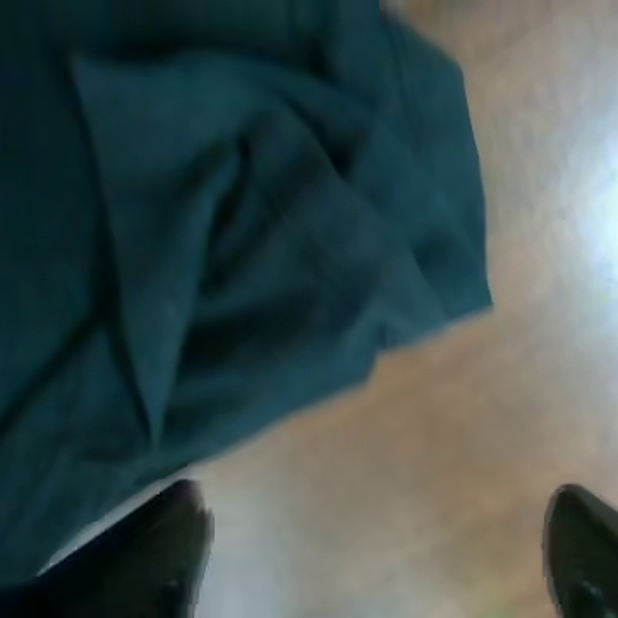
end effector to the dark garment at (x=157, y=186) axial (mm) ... 107
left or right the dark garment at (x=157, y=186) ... left
